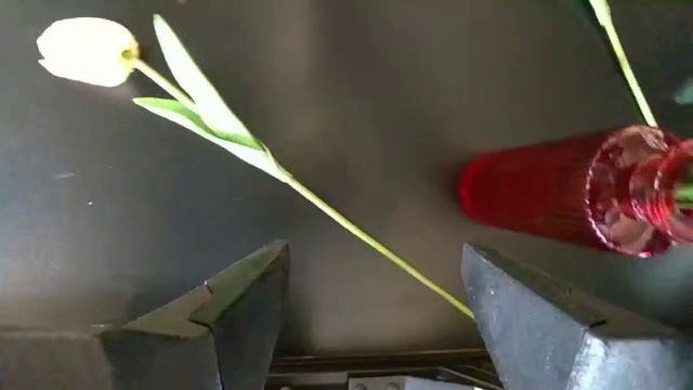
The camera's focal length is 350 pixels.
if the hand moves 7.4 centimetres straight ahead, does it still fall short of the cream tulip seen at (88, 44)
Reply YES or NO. YES
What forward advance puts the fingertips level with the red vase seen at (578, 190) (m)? Around 0.035 metres
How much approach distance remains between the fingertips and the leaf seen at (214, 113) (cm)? Around 11.6 centimetres
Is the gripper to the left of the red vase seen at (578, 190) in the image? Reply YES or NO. YES
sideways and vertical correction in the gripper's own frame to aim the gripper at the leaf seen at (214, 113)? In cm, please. Left by 9.0 centimetres; up by 3.2 centimetres
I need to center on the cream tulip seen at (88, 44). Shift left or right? Left
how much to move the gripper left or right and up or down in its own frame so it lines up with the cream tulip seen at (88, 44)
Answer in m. Left by 0.158 metres; up by 0.070 metres
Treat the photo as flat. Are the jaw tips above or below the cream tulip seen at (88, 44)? Below
